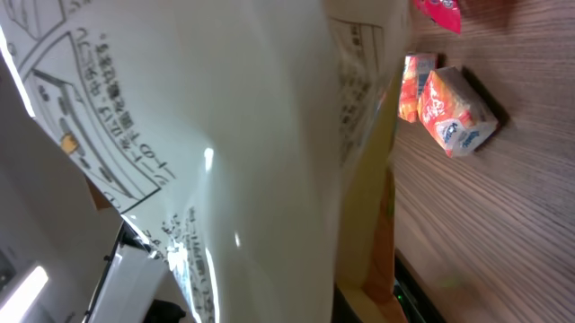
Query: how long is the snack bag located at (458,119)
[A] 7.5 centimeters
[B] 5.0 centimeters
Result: A
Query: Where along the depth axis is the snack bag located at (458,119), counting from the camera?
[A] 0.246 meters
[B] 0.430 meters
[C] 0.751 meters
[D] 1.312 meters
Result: A
